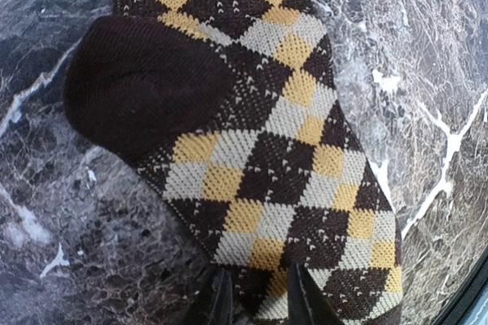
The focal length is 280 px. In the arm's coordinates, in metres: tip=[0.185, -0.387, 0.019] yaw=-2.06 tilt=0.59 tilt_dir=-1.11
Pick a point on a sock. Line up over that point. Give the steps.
Sock: pixel (205, 83)
Where the gripper would land: (258, 276)
Offset right in the image ≈ -0.017 m
Offset up in the image ≈ 0.069 m
Image right, in the arm's axes = (cos(yaw), sin(yaw)) = (cos(-2.06), sin(-2.06)) = (-0.470, -0.883)
Image up, in the arm's axes = (-sin(yaw), cos(yaw)) = (0.883, -0.470)
Move = offset right · image right + offset up · image up = -0.017 · (-0.470, -0.883) + 0.069 · (0.883, -0.470) = (0.069, -0.017) m
Goal = tip + move = (0.185, -0.387) + (0.069, -0.017) = (0.254, -0.404) m
Length of the move = √(0.069² + (-0.017)²) = 0.071 m
Lined up before the move (within 0.02 m)? 0.071 ≥ 0.02, so no
